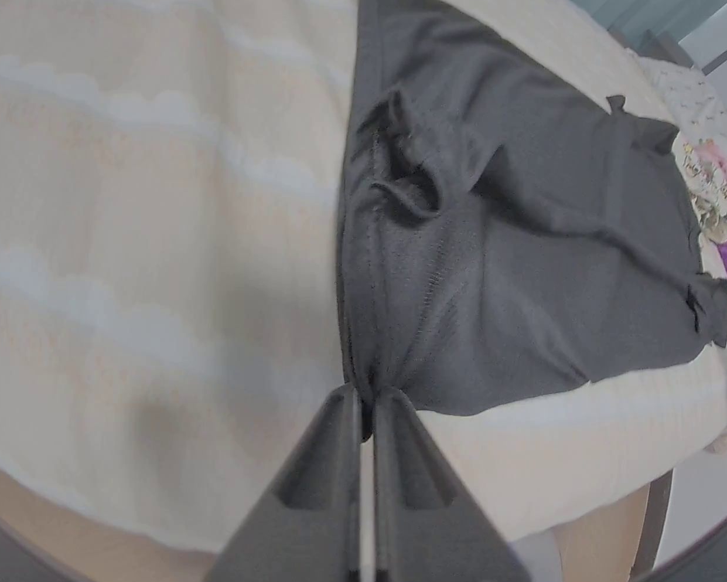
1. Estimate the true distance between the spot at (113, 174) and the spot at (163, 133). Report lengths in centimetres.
2.5 cm
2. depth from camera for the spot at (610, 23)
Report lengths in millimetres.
918 mm
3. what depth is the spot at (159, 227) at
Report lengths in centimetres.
9.0 cm
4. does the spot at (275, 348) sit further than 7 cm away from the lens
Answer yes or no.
yes
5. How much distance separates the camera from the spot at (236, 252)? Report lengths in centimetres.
10.0 cm
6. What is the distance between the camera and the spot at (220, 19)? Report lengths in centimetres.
11.3 cm
